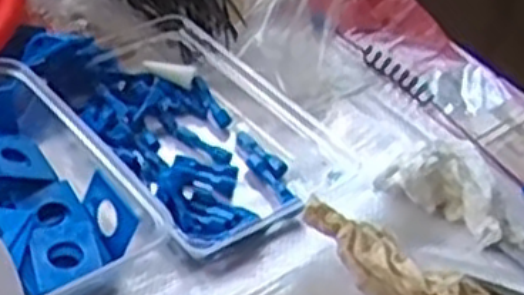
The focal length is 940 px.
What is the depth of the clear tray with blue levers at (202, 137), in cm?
53.5
